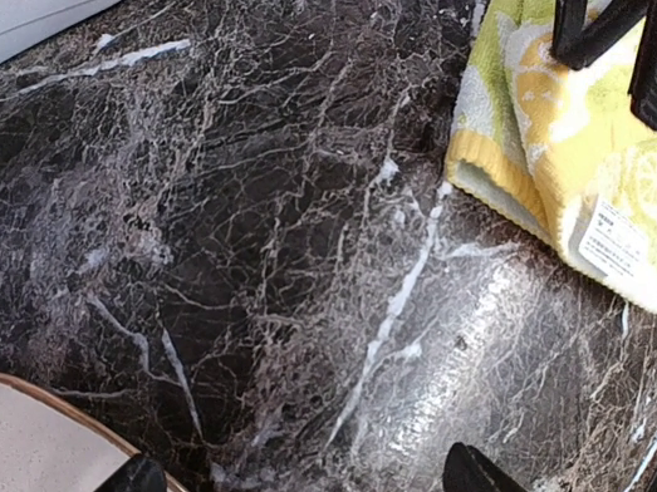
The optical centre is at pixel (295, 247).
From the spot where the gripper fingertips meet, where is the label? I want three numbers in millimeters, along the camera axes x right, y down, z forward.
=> 123, -55, 47
